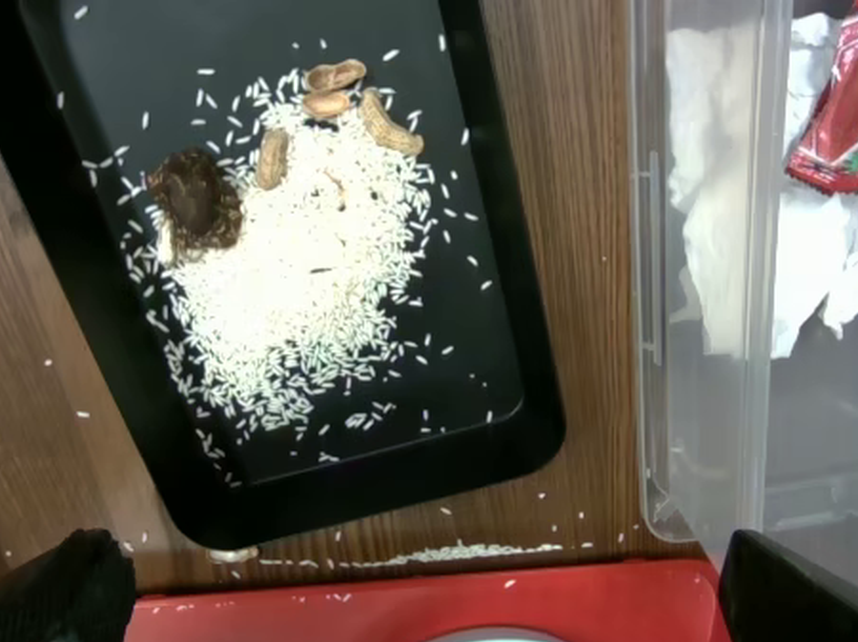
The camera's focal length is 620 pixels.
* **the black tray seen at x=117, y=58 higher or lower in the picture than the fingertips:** higher
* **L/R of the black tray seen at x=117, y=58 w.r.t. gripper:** left
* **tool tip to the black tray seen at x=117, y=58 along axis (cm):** 21
